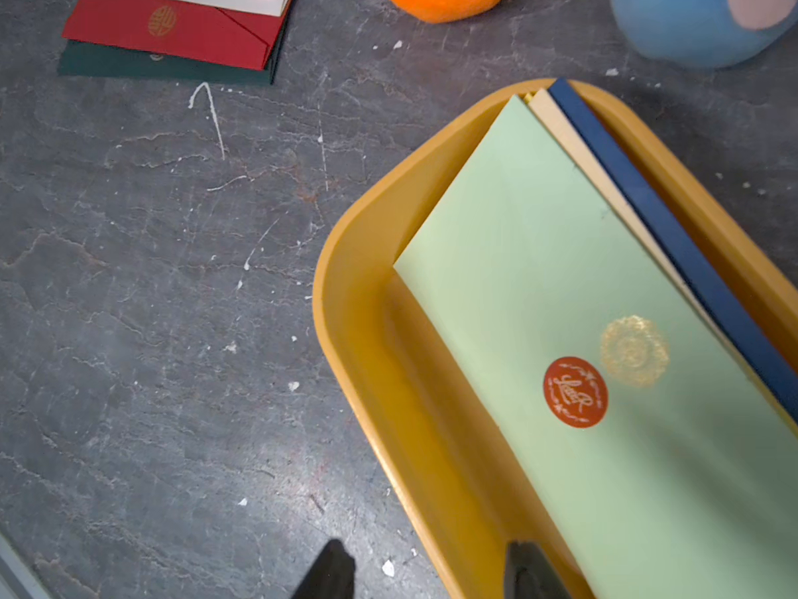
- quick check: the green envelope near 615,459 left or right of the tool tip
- right
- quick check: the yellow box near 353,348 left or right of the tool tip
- left
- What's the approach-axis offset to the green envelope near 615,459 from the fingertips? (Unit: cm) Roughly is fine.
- 8 centimeters
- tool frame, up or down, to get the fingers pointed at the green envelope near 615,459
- down
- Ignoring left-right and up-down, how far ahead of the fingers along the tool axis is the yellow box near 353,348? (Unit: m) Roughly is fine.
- 0.12 meters
